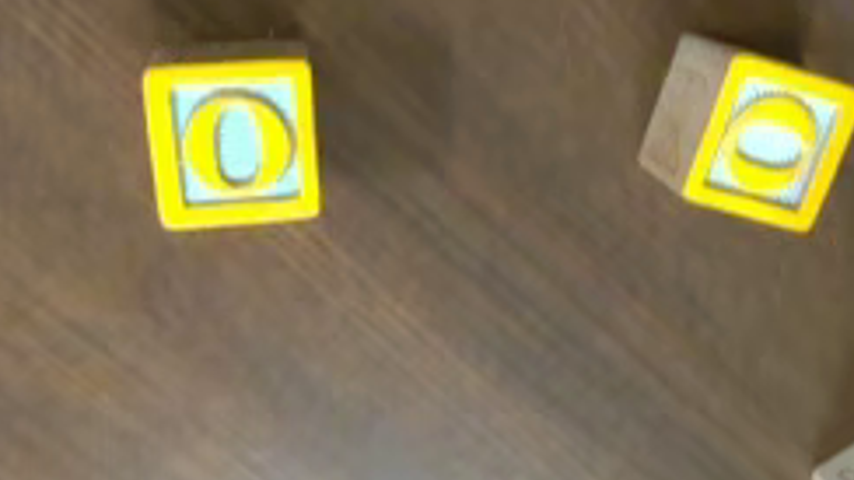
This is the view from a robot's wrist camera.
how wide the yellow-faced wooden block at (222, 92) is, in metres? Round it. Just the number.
0.03

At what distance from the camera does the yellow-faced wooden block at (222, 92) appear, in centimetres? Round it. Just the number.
21

